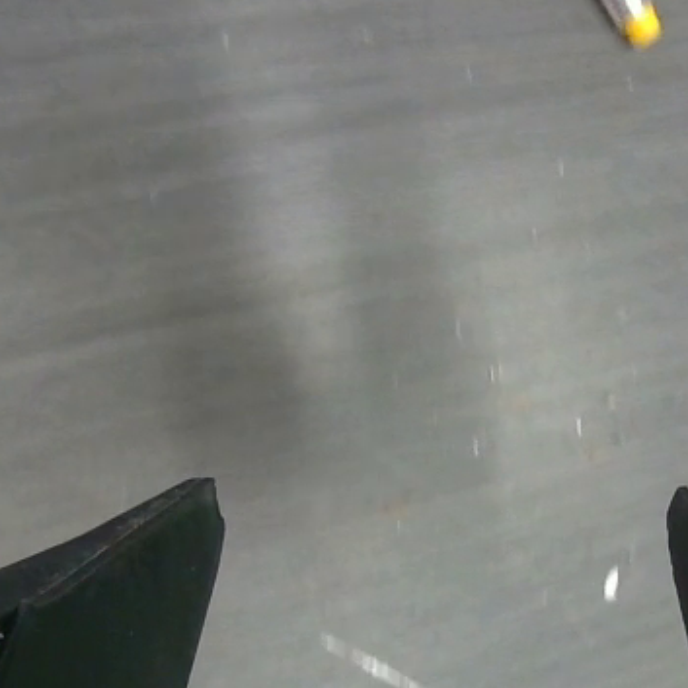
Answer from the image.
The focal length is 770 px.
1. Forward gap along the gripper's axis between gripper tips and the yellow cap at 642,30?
0.142 meters.
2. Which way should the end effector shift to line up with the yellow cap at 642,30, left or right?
Right.
